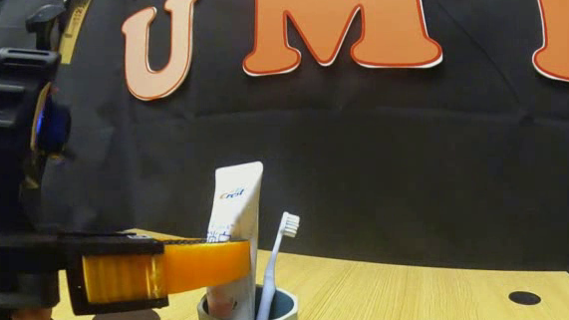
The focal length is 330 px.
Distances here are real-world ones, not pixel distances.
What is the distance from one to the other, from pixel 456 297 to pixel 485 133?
29.2cm

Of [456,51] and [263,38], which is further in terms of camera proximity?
[263,38]

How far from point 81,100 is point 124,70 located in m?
0.139

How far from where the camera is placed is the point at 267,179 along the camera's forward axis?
2.017 ft

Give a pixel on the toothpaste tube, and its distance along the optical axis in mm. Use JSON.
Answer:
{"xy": [233, 228], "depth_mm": 212}

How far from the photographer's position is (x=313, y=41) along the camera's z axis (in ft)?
1.711

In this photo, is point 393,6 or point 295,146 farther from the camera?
point 295,146

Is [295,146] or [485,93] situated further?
[295,146]

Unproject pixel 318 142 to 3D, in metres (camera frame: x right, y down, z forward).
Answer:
(0.058, -0.036, 0.557)

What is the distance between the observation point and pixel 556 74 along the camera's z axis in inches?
14.01

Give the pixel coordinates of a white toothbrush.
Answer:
(274, 264)

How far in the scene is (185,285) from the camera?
16.8 cm

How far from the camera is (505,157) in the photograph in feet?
1.389

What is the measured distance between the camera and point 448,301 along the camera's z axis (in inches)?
14.15

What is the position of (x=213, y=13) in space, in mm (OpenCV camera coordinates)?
(-152, -352, 594)

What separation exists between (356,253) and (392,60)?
1.301ft

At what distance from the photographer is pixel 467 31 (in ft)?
1.352

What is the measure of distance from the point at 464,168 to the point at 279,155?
0.328m

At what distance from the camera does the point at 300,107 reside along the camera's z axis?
559 millimetres
